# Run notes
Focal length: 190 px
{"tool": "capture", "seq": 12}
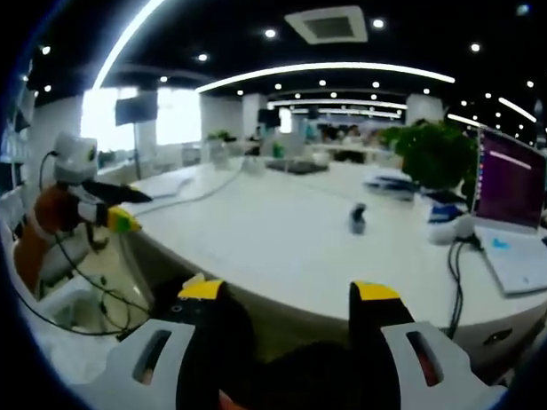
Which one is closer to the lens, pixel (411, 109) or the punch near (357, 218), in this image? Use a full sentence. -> From the camera's viewpoint, the closer of pixel (411, 109) and the punch near (357, 218) is the punch near (357, 218).
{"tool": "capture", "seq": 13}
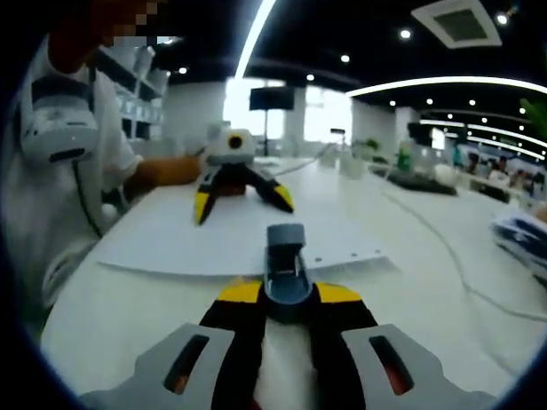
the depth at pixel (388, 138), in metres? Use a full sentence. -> Measured from the camera, pixel (388, 138) is 4.949 meters away.
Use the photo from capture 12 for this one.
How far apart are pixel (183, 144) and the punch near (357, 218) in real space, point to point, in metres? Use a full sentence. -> The distance from pixel (183, 144) to the punch near (357, 218) is 4.960 meters.
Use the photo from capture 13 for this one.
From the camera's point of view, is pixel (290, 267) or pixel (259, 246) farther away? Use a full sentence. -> Depth comparison of pixel (259, 246) and pixel (290, 267): the farther is pixel (259, 246).
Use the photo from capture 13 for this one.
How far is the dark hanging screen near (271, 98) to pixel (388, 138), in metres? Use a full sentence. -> The segment joining the dark hanging screen near (271, 98) and pixel (388, 138) has a length of 4.725 meters.
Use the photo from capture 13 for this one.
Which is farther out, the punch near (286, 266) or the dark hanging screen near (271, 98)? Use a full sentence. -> Of the punch near (286, 266) and the dark hanging screen near (271, 98), the one sitting further away is the dark hanging screen.
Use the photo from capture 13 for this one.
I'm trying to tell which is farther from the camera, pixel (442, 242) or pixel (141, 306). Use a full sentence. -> Of pixel (442, 242) and pixel (141, 306), the one farther from the camera is pixel (442, 242).
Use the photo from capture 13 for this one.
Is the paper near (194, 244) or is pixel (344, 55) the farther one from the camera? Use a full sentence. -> For the paper near (194, 244) versus pixel (344, 55), the deeper object is pixel (344, 55).
